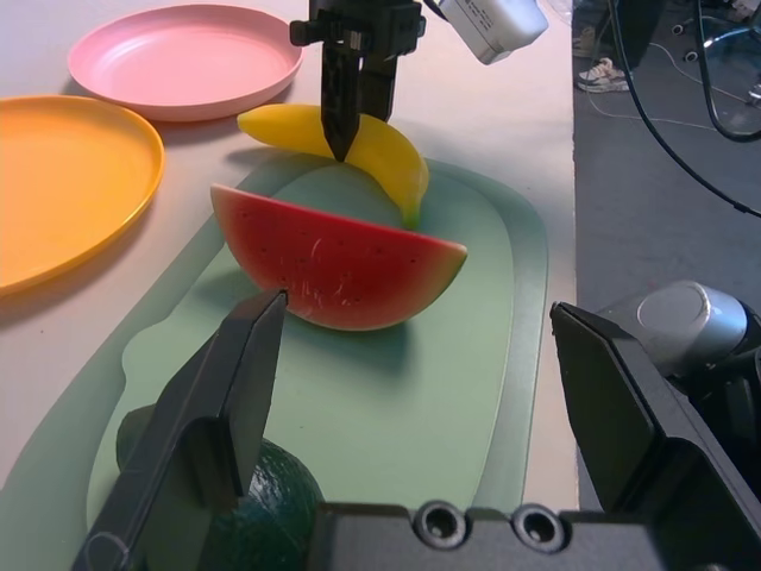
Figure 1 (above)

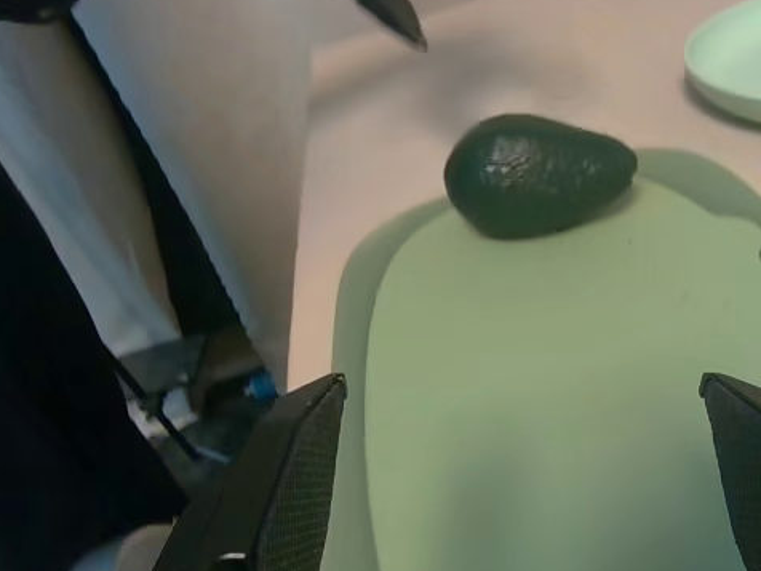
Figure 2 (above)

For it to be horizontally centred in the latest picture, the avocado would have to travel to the left.
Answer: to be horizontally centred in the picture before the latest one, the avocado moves right.
